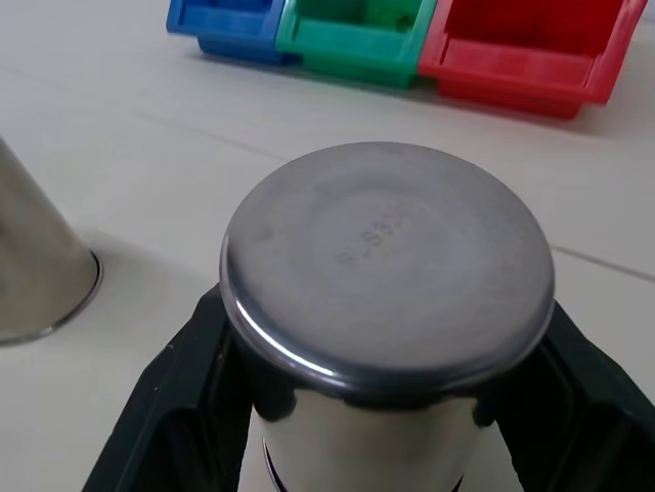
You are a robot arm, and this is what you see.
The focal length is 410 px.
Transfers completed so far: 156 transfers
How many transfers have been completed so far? A total of 156 transfers have been completed so far.
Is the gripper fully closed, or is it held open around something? The gripper is held partly open, with its fingers on either side of a metal object.
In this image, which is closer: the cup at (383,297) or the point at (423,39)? cup at (383,297)
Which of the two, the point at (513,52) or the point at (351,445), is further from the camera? point at (513,52)
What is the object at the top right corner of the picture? A red plastic bin.
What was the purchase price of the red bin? The price of the red bin cannot be determined from the photo.
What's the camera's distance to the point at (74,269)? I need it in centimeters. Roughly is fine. 18
